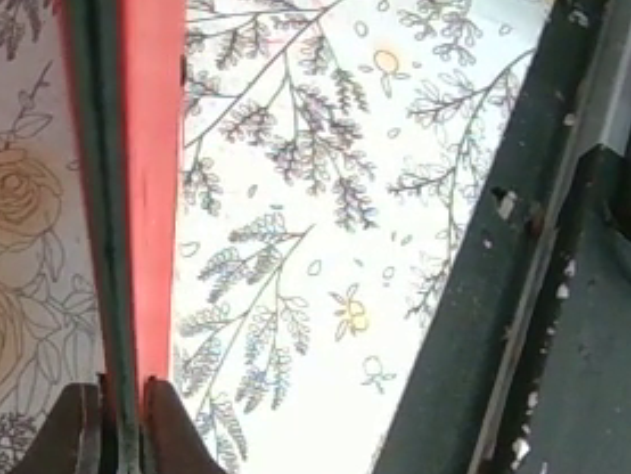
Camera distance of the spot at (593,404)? 29.4 cm
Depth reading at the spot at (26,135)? 24.8 cm
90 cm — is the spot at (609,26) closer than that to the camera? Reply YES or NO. YES
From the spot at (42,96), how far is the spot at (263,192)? 6.6 cm
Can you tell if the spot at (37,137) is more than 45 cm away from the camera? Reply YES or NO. NO
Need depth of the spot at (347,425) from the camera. 25.3 cm
